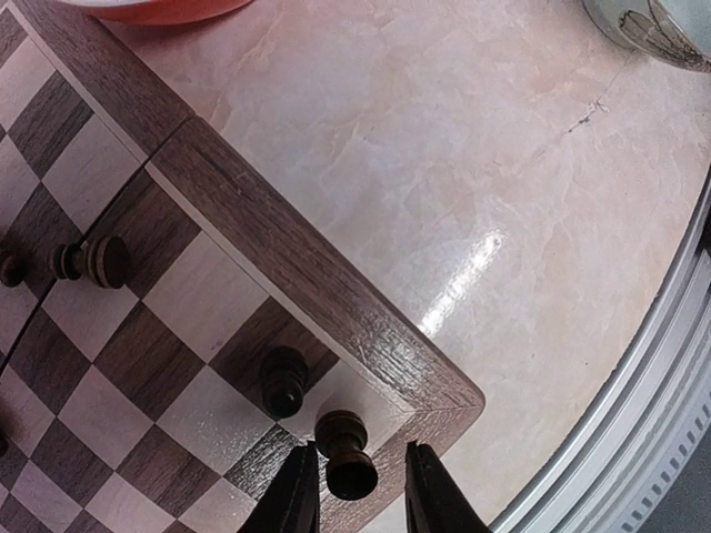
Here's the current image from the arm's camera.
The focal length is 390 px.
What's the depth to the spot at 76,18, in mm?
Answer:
101 mm
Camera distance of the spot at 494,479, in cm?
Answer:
16.2 cm
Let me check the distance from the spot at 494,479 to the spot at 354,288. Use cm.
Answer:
12.3 cm
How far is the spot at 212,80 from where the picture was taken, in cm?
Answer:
13.5 cm
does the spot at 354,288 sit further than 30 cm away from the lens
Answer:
Nope
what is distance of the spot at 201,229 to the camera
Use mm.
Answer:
114 mm
